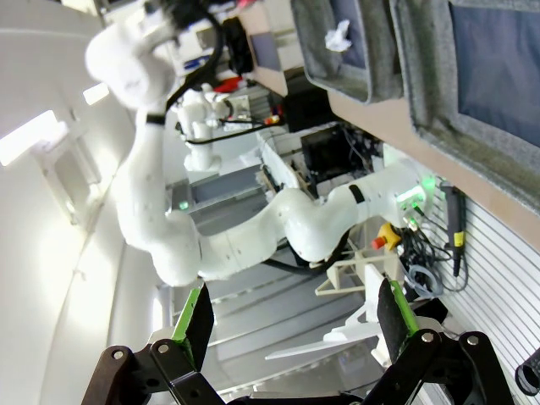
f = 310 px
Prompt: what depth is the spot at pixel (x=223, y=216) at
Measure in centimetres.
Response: 481 centimetres.

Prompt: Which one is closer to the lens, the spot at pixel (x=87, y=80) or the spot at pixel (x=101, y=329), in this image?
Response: The spot at pixel (x=101, y=329).

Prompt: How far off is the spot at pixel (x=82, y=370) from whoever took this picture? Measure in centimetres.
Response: 156 centimetres.

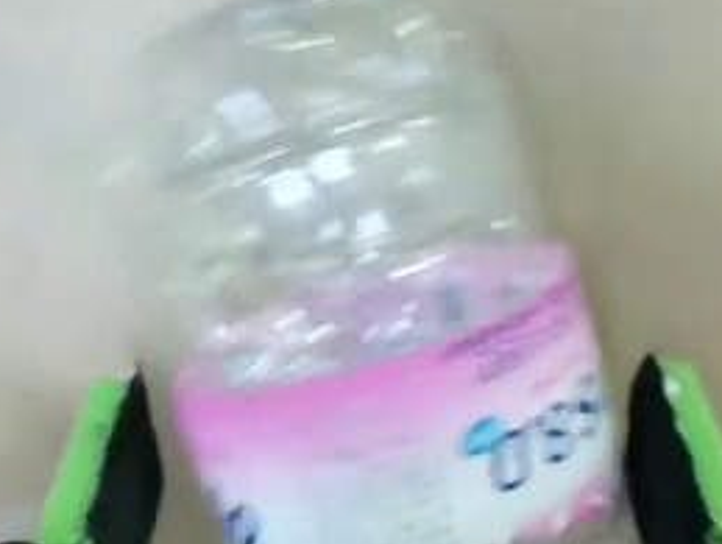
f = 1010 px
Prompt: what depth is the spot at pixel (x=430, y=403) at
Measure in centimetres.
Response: 12 centimetres.

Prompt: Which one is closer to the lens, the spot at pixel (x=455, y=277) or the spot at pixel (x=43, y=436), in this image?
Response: The spot at pixel (x=455, y=277).

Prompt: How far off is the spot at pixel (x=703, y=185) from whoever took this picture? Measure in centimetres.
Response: 17 centimetres.

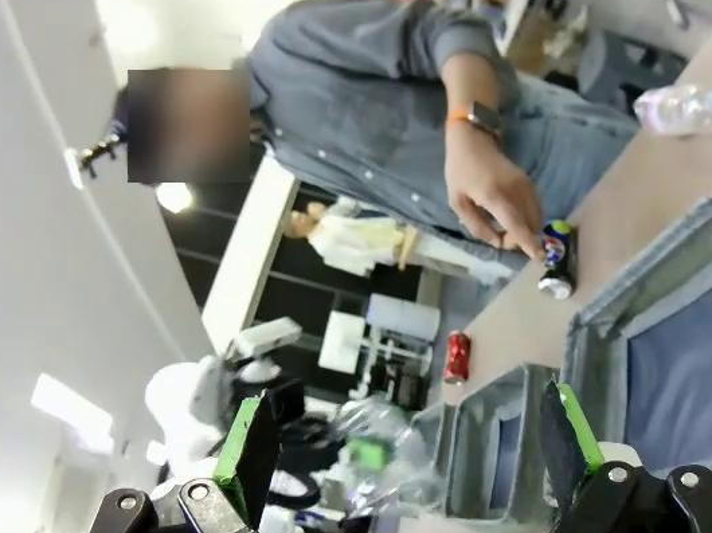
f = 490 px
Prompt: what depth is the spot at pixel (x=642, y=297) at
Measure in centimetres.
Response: 45 centimetres.

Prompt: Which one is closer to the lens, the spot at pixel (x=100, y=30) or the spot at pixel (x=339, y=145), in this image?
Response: The spot at pixel (x=339, y=145).

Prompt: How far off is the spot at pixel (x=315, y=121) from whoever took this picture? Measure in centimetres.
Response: 84 centimetres.

